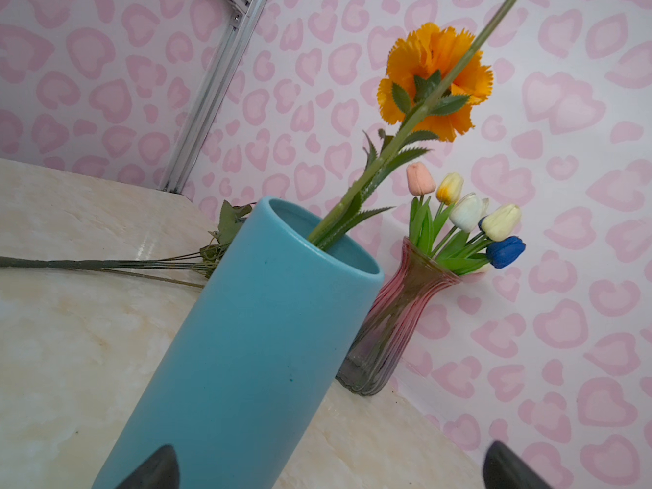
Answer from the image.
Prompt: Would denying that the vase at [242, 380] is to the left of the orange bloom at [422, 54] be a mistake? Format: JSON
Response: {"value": "yes"}

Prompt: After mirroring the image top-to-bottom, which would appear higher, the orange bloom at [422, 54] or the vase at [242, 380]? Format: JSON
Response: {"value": "the vase"}

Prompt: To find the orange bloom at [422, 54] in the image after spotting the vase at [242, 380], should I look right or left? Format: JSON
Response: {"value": "right"}

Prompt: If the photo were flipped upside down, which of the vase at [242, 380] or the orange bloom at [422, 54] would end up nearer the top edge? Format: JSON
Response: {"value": "the vase"}

